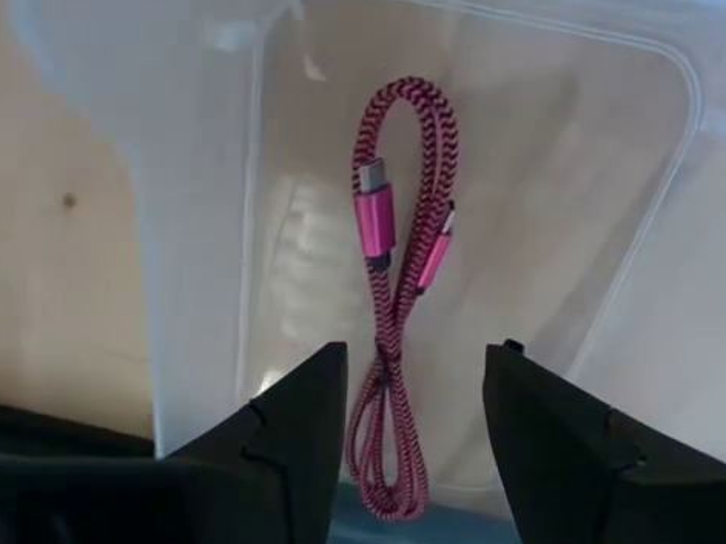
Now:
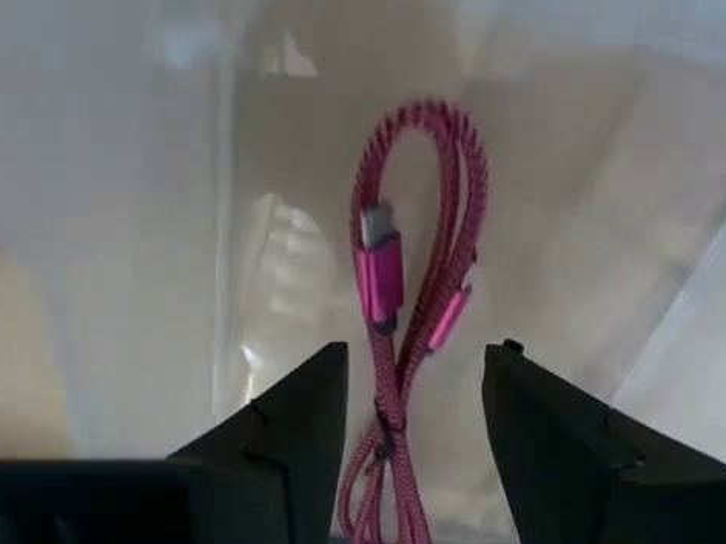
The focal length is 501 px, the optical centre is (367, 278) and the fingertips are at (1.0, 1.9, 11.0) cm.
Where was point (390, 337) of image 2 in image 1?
[386, 274]
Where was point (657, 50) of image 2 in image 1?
[598, 38]
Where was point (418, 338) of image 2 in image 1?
[410, 277]
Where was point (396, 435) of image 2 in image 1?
[393, 364]
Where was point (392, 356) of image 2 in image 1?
[388, 291]
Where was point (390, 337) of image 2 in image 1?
[386, 274]
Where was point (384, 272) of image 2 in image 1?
[378, 213]
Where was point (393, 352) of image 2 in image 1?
[389, 288]
